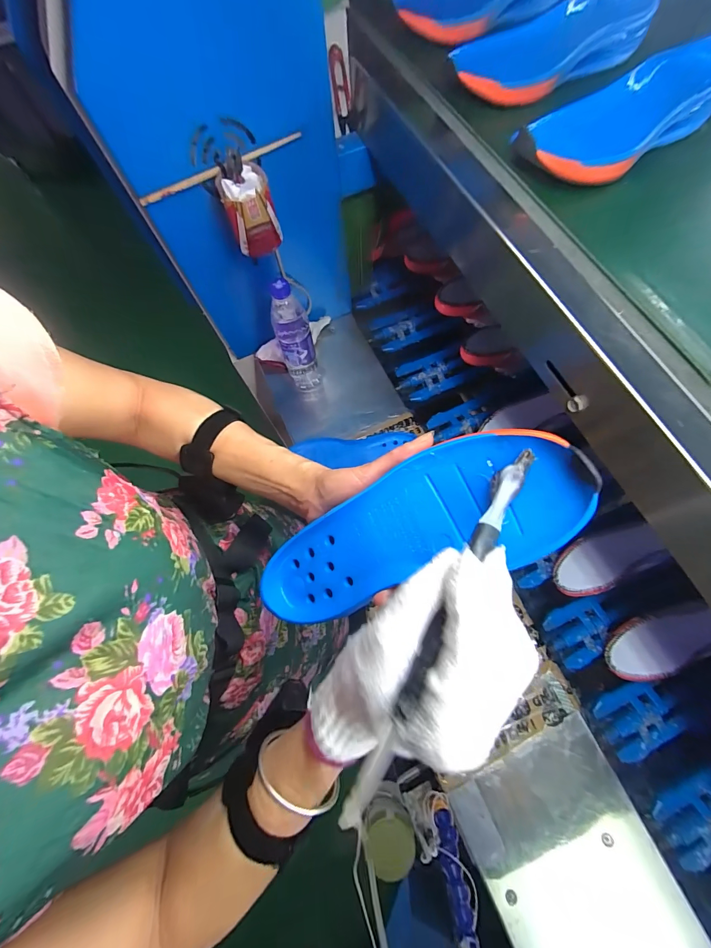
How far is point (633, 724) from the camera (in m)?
0.557
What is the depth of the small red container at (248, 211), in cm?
49.2
